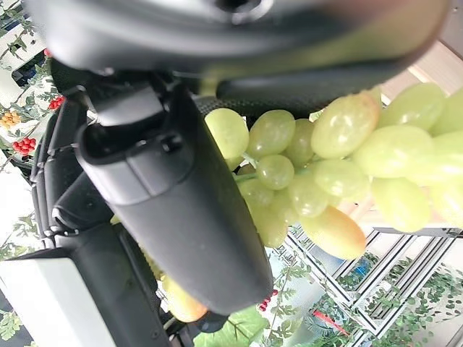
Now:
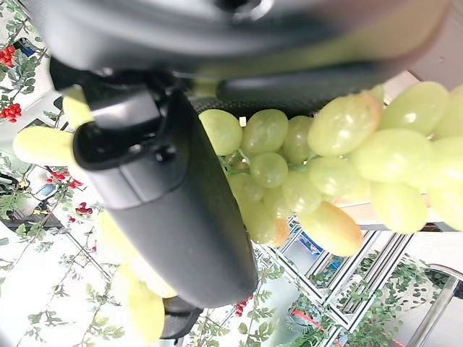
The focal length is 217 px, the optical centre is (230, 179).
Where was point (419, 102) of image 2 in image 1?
moved
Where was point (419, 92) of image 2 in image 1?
moved
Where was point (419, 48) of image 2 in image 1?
on the gripper
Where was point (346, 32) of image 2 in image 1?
on the gripper
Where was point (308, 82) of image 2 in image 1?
on the gripper
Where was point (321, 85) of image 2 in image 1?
on the gripper
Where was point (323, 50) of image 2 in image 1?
on the gripper
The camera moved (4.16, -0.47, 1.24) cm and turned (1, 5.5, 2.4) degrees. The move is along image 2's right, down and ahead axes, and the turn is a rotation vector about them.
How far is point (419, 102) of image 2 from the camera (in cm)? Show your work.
Match in image 1: it moved, so can't triangulate
Estimated depth ≈ 9.0 cm
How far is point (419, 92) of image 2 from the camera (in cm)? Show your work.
Match in image 1: it moved, so can't triangulate
Estimated depth ≈ 9.4 cm
